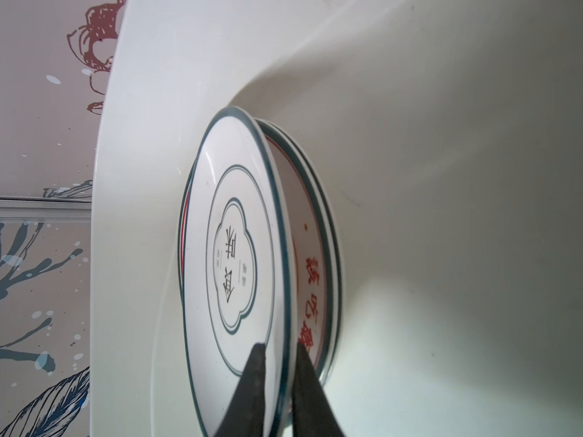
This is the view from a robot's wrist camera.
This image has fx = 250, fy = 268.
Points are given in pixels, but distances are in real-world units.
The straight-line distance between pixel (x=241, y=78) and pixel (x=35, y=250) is 644 millimeters.
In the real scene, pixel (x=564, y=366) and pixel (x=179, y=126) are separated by 221 millimeters, point to point.
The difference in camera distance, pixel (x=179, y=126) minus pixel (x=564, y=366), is 105 millimeters.
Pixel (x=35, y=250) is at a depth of 496 millimeters.
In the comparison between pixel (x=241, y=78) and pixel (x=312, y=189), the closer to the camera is pixel (x=312, y=189).
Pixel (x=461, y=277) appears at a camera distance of 92 millimeters.
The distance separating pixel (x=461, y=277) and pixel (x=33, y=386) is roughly 746 millimeters.
